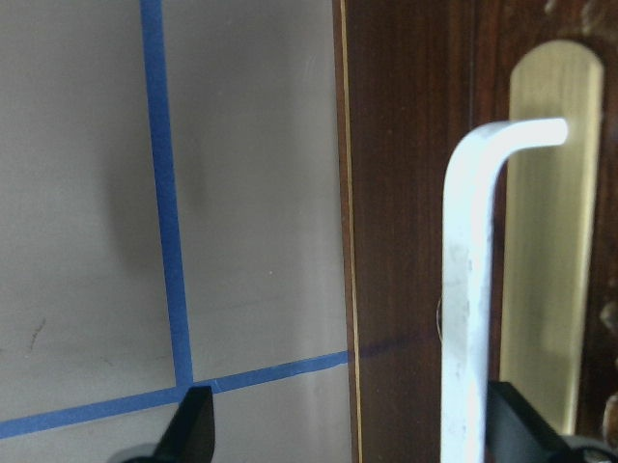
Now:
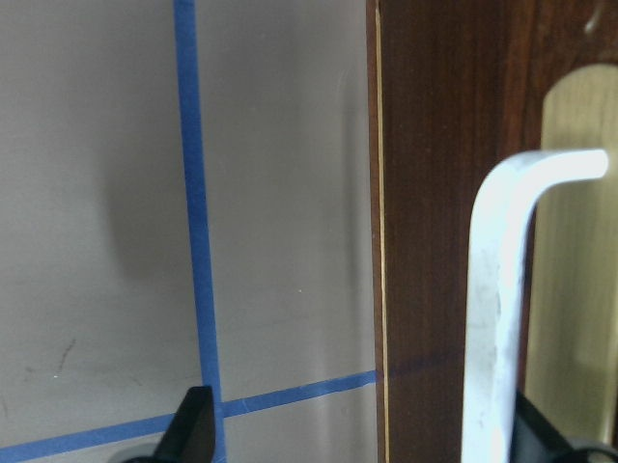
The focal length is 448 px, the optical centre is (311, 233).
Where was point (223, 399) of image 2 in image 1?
[195, 379]
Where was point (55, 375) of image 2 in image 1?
[26, 355]
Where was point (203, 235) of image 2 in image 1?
[172, 218]
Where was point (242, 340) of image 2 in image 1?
[213, 322]
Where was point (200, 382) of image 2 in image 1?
[171, 362]
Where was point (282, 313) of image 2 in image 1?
[253, 295]
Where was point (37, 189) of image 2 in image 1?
[4, 171]
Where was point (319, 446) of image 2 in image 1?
[291, 425]
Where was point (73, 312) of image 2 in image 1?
[43, 292]
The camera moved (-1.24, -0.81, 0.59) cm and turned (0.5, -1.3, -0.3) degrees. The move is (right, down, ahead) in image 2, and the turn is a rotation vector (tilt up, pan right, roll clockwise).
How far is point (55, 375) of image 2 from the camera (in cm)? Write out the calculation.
In image 1: (26, 355)
Lens distortion: small
With the camera's turn undone = (26, 355) rotated by (-0.5, 1.3, 0.3) degrees = (39, 356)
Disparity in y = 356 − 375 = -19 px
Pixels from centre = 356 − 233 = 123 px
Depth = (focal length × move down − pixels from centre × move ahead) ÷ disparity = (448 × (-0.81) − 123 × 0.59) ÷ (-19) = (-362.88 − 72.57) ÷ (-19) = -435.45 ÷ (-19) = 22.9 cm
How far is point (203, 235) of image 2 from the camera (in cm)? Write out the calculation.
In image 1: (172, 218)
Lens distortion: small
With the camera's turn undone = (172, 218) rotated by (-0.5, 1.3, 0.3) degrees = (183, 221)
Disparity in x = 183 − 203 = -20 px
Pixels from centre = 183 − 311 = -128 px
Depth = (focal length × move right − pixels from centre × move ahead) ÷ disparity = (448 × (-1.24) − (-128) × 0.59) ÷ (-20) = (-555.52 − (-75.52)) ÷ (-20) = -480 ÷ (-20) = 24.0 cm
